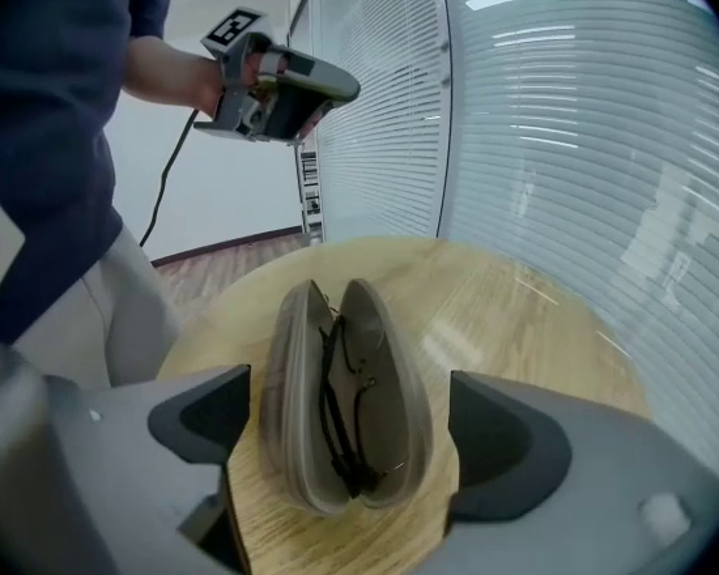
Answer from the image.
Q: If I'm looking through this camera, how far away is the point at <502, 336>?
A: 8 inches
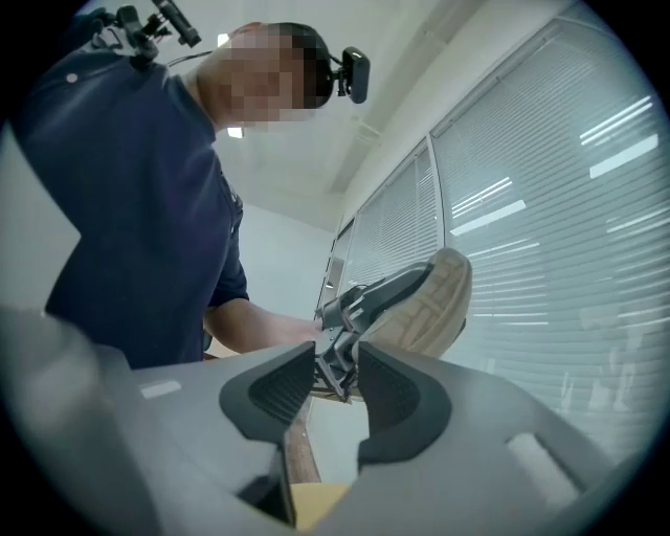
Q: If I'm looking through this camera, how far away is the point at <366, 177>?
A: 71 inches
